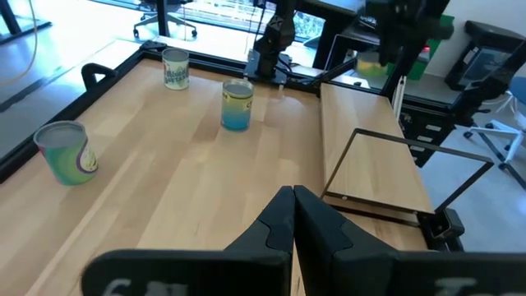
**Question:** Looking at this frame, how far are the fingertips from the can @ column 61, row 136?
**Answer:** 0.436 m

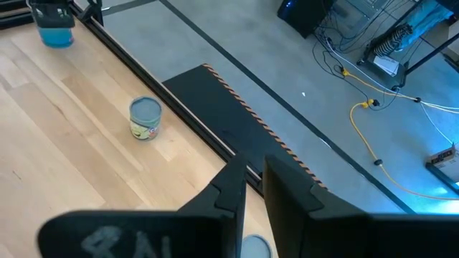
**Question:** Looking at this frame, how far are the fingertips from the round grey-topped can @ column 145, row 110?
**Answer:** 0.414 m

